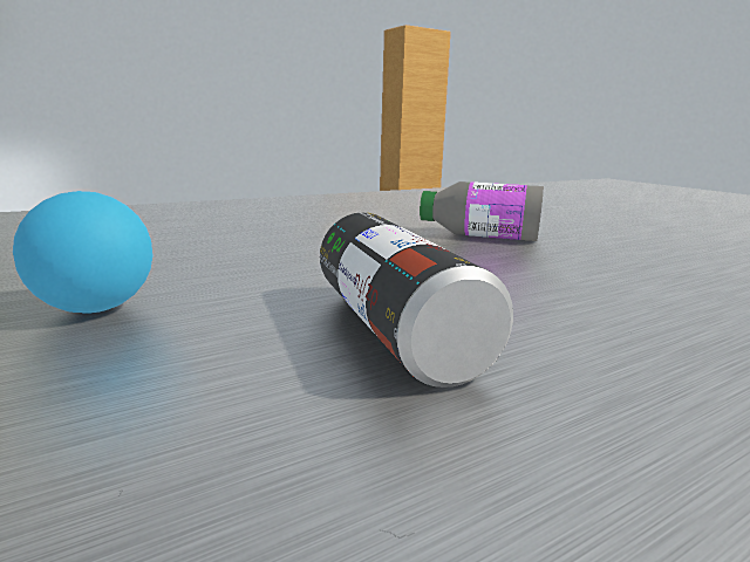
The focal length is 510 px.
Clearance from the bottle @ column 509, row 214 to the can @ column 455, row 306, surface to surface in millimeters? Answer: 170 mm
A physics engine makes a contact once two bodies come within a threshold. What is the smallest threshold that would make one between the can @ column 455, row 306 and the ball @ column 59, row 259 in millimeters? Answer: 95 mm
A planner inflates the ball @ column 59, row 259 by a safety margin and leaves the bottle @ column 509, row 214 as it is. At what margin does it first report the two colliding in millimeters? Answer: 273 mm
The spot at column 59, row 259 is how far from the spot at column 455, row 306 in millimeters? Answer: 193 mm
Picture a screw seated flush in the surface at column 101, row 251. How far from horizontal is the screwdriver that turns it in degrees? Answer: 13°
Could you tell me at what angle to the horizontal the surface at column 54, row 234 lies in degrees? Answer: 62°
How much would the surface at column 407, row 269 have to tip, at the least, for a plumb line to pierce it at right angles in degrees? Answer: 37°
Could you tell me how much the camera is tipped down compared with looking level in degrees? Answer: 17°
